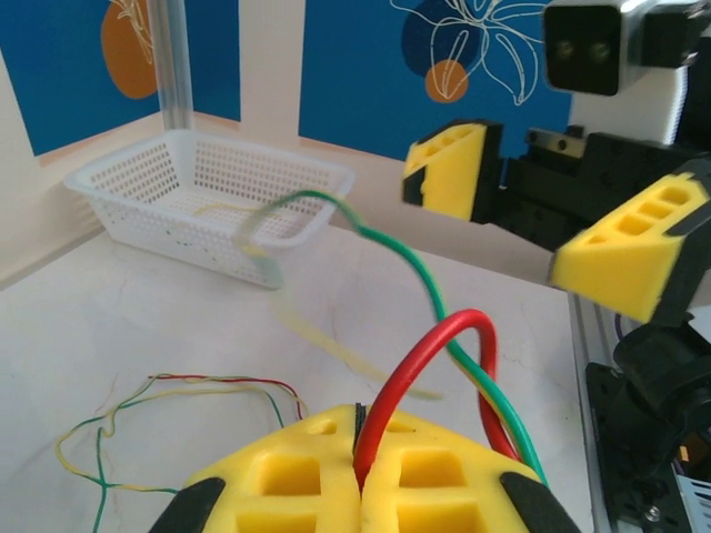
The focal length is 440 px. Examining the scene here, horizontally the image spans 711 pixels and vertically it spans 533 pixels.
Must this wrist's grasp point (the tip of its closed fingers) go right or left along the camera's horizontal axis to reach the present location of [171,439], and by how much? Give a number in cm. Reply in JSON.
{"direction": "left", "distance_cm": 17.5}

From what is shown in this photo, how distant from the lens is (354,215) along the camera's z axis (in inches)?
30.67

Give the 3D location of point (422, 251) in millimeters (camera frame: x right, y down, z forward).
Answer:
(119, -26, 787)

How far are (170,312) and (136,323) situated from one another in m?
0.04

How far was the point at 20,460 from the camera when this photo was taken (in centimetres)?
37.4

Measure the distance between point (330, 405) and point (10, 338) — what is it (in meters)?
0.36

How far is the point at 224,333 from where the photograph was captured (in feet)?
1.72

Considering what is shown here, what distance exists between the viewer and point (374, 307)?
1.966 feet

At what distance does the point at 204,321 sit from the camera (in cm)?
53.5

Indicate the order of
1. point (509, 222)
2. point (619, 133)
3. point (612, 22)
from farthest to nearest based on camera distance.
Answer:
1. point (509, 222)
2. point (619, 133)
3. point (612, 22)

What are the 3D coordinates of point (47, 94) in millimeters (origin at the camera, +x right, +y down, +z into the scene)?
(-397, -220, 555)

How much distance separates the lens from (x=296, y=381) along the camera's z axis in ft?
1.57

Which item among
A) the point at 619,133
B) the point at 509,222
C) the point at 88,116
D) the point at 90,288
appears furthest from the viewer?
the point at 88,116

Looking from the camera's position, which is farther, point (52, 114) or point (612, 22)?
point (52, 114)

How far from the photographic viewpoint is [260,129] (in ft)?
2.51

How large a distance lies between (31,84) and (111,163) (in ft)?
0.44

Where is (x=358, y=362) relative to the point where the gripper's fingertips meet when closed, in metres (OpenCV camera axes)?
(0.001, 0.078, 0.419)

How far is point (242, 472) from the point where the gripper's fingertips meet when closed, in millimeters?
34

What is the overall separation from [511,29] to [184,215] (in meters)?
0.49

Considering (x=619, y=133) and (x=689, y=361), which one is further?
(x=689, y=361)

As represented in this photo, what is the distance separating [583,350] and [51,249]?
2.477ft

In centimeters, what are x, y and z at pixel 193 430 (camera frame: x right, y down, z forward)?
(-15.6, 15.8, 41.7)

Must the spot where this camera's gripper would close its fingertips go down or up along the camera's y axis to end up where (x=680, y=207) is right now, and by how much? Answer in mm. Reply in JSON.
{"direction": "up", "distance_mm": 56}

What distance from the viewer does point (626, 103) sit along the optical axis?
200 mm

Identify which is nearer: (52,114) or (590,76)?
(590,76)

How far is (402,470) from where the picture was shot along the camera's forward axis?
0.07 meters

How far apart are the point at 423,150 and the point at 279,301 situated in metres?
0.39
